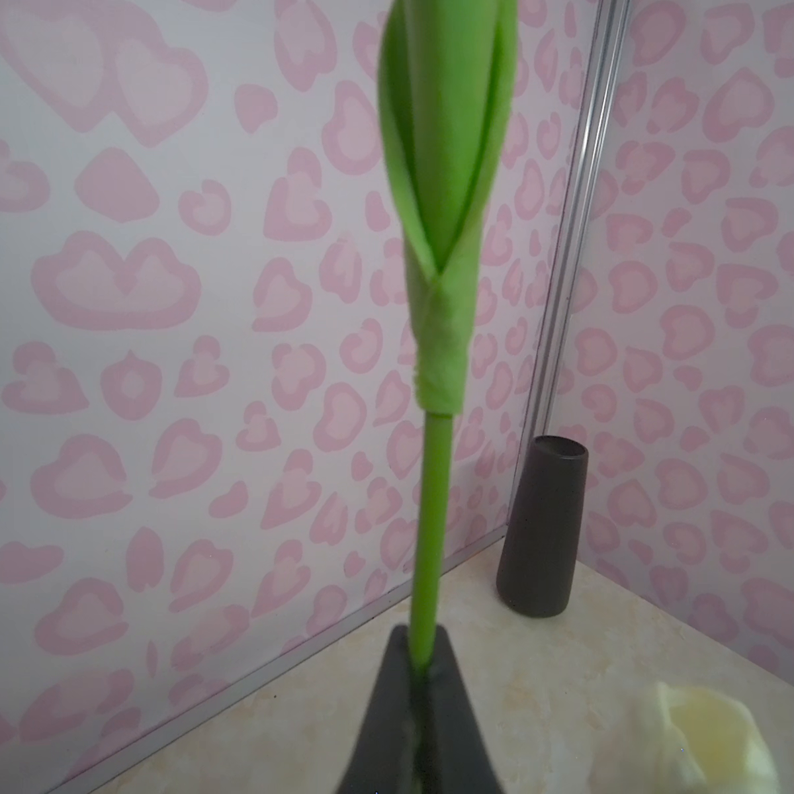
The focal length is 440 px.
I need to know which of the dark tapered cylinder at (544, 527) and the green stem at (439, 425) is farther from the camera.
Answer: Farther: the dark tapered cylinder
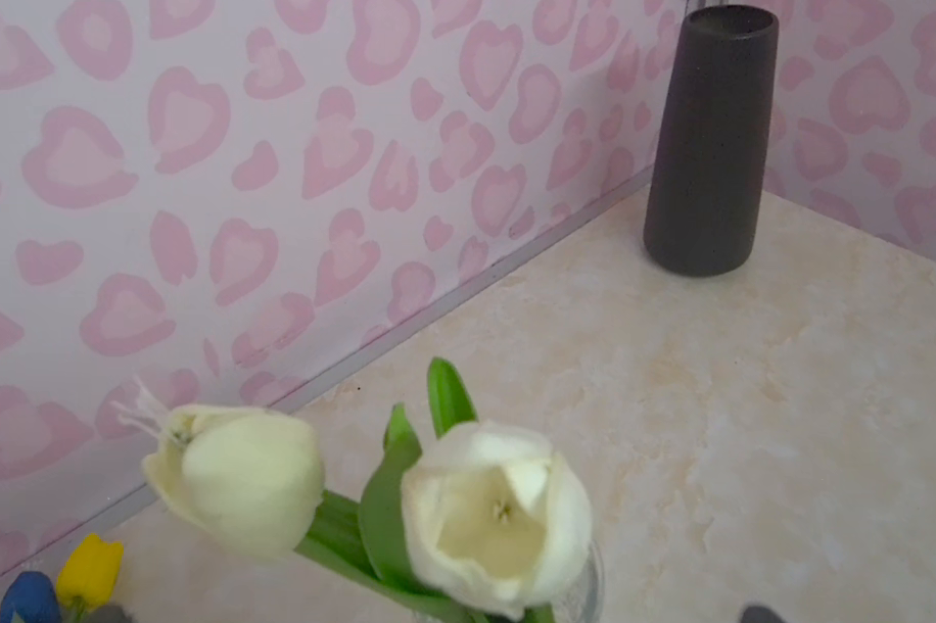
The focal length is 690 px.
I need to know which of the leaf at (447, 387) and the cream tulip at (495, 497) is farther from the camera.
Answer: Farther: the leaf
